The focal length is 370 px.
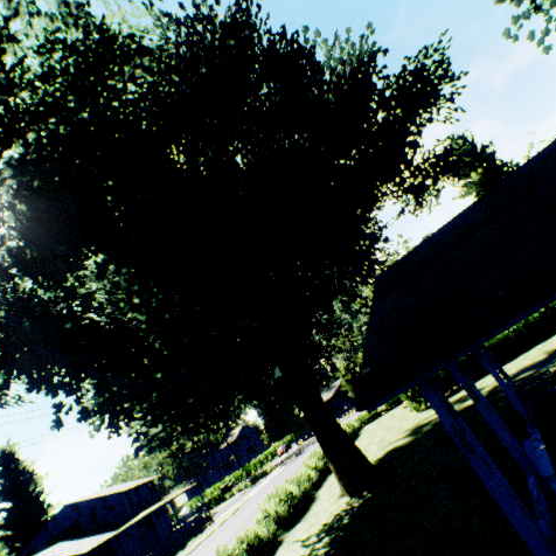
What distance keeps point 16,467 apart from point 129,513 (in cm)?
2704

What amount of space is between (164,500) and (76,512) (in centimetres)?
947

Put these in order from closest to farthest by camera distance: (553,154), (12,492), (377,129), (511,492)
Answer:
(511,492)
(553,154)
(377,129)
(12,492)

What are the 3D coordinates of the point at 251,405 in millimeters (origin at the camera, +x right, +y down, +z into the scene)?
(-1589, 8425, 24196)

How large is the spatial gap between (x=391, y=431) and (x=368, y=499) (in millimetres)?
11124

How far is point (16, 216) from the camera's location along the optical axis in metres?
11.2

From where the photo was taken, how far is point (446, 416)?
14.0ft

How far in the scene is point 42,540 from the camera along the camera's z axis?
138 ft

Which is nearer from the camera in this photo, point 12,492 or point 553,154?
point 553,154

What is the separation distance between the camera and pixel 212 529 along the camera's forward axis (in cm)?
3239

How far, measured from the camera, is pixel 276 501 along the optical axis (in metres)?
18.1

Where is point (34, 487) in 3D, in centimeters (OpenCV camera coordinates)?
(-3807, 3328, 6010)

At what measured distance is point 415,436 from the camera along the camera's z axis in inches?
730

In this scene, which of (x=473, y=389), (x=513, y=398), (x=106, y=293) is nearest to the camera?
(x=473, y=389)

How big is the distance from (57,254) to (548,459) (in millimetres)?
13802

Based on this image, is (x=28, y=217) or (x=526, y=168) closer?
(x=526, y=168)

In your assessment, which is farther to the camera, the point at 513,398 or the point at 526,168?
the point at 513,398

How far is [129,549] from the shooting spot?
39101mm

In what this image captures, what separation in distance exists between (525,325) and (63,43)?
26099mm

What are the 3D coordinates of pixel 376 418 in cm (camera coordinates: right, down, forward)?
(979, 1379, 3515)

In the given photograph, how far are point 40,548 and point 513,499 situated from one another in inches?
2163

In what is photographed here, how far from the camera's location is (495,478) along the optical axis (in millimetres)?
3966

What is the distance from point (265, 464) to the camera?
75.1m
